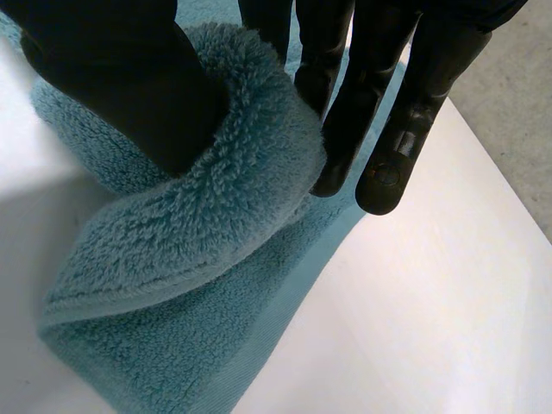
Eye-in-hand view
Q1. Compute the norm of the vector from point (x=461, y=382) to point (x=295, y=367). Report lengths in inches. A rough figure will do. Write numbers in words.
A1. seven inches

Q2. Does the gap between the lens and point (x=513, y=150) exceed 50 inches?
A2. no

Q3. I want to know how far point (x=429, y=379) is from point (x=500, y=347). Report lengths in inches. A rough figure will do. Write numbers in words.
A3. five inches

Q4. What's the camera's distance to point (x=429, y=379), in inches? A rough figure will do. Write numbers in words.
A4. ten inches

